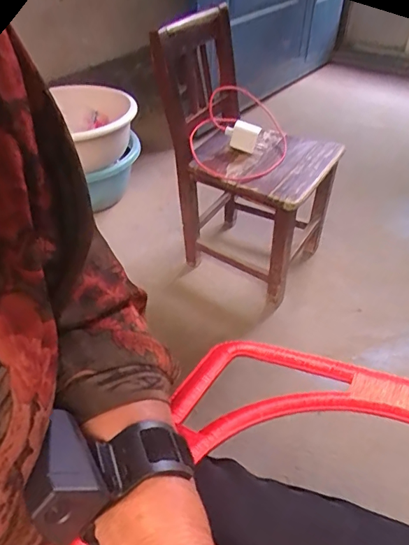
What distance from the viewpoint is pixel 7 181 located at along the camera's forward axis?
22.5cm

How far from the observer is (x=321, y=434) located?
0.388 meters

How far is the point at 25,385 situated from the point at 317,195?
1.260 m

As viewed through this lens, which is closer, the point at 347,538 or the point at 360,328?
the point at 347,538

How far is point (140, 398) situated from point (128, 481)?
5.5 centimetres

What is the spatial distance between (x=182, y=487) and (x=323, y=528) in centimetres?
9.6

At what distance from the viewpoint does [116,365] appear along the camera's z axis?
0.978 ft

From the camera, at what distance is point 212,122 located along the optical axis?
3.841ft

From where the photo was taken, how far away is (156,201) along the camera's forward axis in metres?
1.692

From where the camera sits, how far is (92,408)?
28.4 cm

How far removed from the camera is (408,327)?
1.143 metres

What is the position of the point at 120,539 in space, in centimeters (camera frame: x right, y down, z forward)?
(-4.3, 13.7, 23.7)

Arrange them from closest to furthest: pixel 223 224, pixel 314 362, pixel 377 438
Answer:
pixel 377 438
pixel 314 362
pixel 223 224

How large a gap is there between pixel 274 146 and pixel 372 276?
18.60 inches

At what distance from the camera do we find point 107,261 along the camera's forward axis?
1.181 ft

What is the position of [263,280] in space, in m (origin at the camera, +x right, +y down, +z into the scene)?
(0.152, 0.021, 1.199)

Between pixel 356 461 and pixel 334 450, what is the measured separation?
1.9 cm

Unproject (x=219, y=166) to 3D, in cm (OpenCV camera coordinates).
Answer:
(3.7, -25.5, 112.0)

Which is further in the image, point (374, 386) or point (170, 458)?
point (374, 386)

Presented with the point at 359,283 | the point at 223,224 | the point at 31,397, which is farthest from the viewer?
the point at 223,224

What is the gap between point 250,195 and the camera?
3.341ft

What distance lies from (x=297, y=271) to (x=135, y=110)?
0.692 meters

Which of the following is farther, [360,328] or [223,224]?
[223,224]
